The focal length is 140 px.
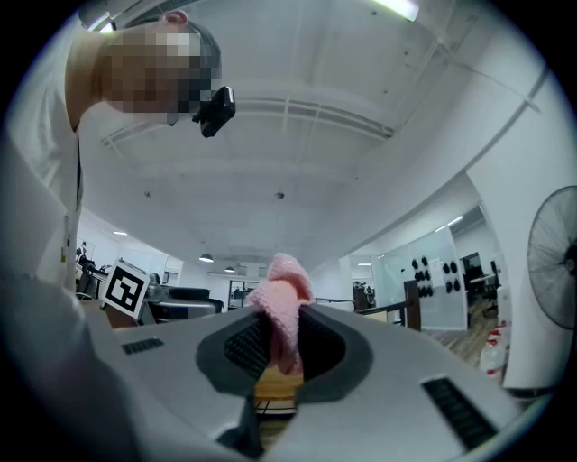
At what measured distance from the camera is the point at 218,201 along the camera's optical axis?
139.72 inches

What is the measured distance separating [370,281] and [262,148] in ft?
16.684

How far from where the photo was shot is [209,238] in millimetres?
5259

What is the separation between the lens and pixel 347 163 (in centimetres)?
259.6

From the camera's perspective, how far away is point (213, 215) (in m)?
4.039

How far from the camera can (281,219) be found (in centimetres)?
446.5

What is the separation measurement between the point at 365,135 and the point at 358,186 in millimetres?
1081

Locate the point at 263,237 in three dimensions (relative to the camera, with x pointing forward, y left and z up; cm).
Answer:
(548.1, 107.7, -16.9)

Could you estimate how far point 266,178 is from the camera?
295.8cm

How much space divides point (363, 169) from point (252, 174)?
2.409 m

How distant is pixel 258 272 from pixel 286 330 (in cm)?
729.4

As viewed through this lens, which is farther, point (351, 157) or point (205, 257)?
point (205, 257)

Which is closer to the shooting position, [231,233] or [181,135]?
[181,135]

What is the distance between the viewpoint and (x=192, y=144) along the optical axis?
6.704 feet

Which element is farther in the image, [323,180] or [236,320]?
[323,180]

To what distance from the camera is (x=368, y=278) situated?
4.280 meters

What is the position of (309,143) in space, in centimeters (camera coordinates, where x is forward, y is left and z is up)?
(221.2, -36.1, 164.9)

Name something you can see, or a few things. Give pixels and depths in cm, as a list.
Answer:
- bunched cloth (282,311): 8.4 cm
